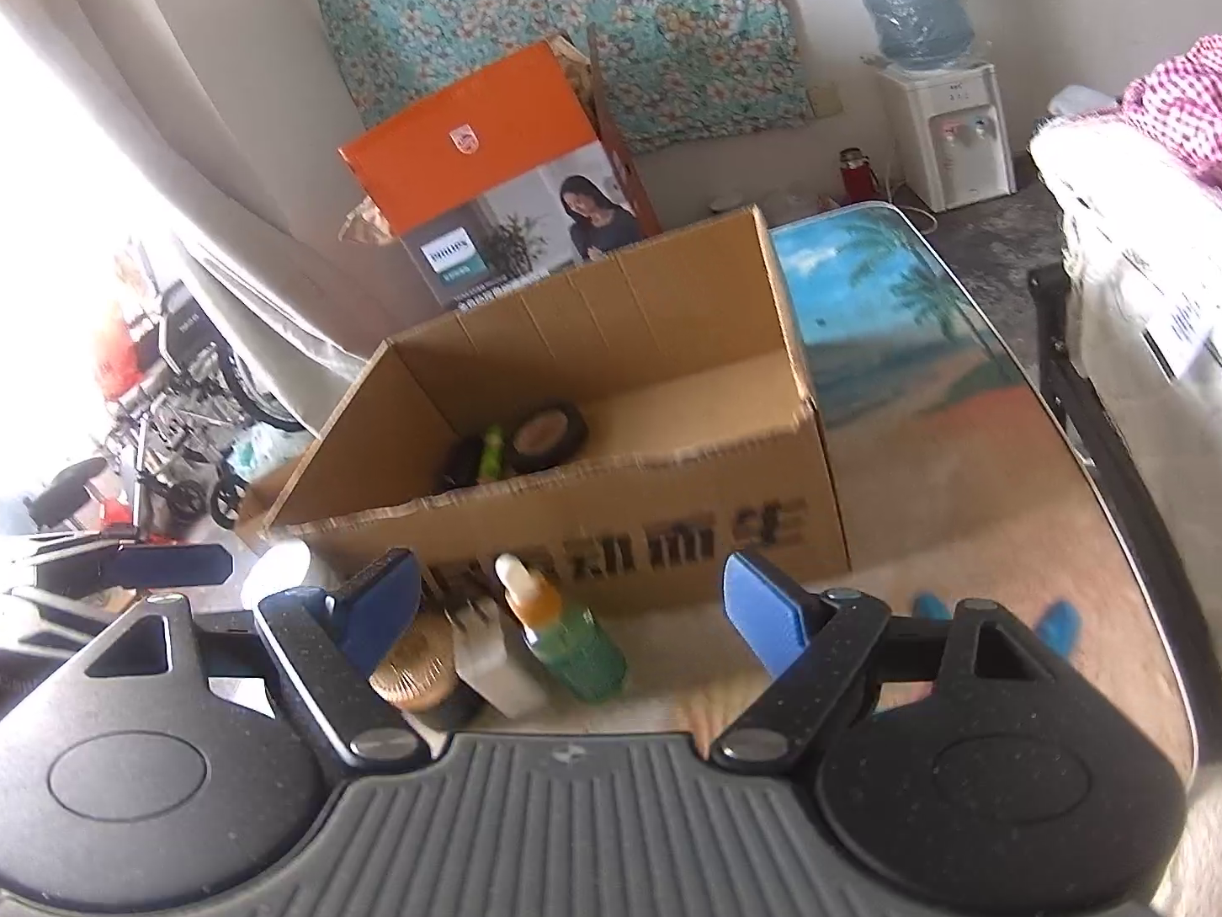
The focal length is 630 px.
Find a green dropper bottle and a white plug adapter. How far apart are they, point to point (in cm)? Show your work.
Green dropper bottle: pixel (566, 640), depth ≈ 26.7 cm
White plug adapter: pixel (491, 669), depth ≈ 28.3 cm
Difference across the image ≈ 4.3 cm
Depth difference = 28.3 − 26.7 = 1.6 cm
Straight-line distance = √(difference across the image² + depth difference²) = √(4.3² + 1.6²) = 4.6 cm
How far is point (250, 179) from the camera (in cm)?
128.7
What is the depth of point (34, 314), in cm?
168.5
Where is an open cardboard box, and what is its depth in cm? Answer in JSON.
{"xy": [646, 505], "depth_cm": 26.5}
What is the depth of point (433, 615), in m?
0.33
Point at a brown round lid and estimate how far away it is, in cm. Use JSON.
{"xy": [415, 678], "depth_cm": 29.9}
